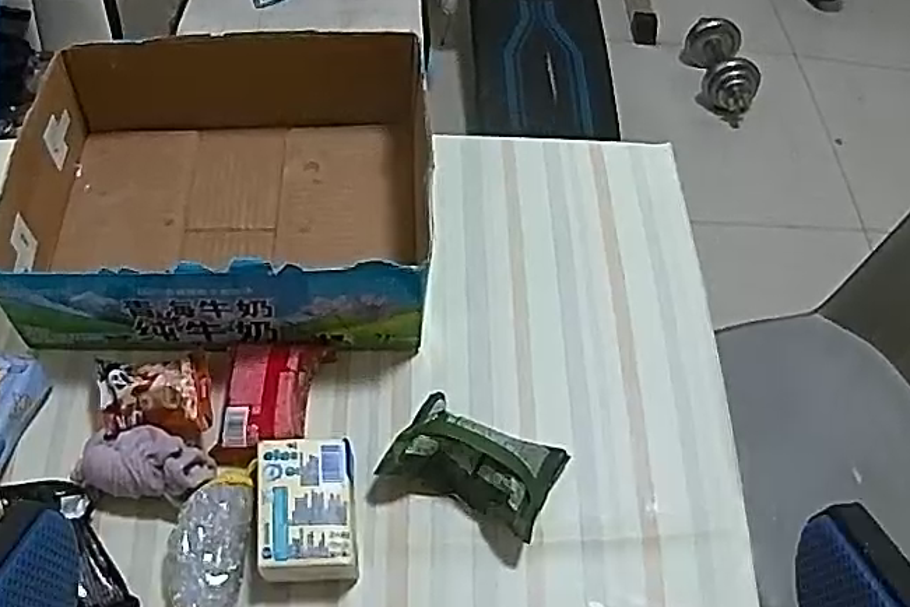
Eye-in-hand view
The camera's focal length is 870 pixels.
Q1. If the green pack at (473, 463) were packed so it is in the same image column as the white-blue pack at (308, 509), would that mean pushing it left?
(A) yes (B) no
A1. (A)

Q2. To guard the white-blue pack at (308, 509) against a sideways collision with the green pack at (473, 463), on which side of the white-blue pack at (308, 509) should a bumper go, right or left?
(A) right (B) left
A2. (A)

